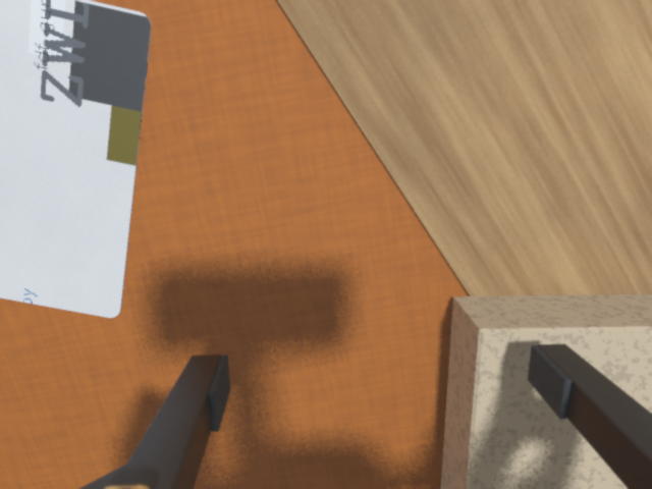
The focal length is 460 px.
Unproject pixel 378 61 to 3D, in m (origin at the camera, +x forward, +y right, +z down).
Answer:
(0.121, 0.014, -0.048)

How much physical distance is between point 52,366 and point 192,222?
65 millimetres

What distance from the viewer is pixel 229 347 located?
0.467 feet

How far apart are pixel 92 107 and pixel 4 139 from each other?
26 mm

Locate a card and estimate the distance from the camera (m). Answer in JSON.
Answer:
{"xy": [68, 150], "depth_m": 0.126}

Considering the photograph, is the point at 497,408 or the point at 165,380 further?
the point at 165,380

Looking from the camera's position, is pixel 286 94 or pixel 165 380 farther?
pixel 165 380

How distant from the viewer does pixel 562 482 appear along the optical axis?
12.6 cm

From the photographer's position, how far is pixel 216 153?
0.127 meters

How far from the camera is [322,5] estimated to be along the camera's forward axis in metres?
0.117

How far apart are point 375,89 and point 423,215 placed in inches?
1.47

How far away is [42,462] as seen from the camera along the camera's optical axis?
0.151 meters

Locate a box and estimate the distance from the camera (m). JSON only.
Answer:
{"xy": [509, 412], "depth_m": 0.121}

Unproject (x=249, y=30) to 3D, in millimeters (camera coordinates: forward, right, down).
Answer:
(120, -20, -56)

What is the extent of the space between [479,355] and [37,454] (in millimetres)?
144

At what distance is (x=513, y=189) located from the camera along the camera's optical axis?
0.130m

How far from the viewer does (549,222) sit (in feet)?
0.435

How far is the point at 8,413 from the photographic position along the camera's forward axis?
0.147m
